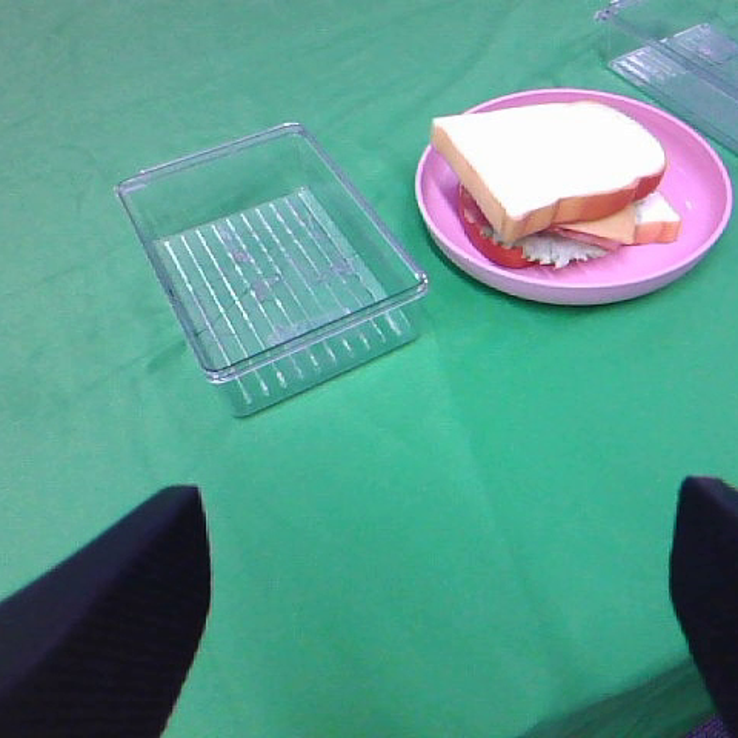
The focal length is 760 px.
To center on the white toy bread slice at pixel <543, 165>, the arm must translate right.
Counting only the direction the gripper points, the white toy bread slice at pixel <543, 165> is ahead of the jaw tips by 15.0 in.
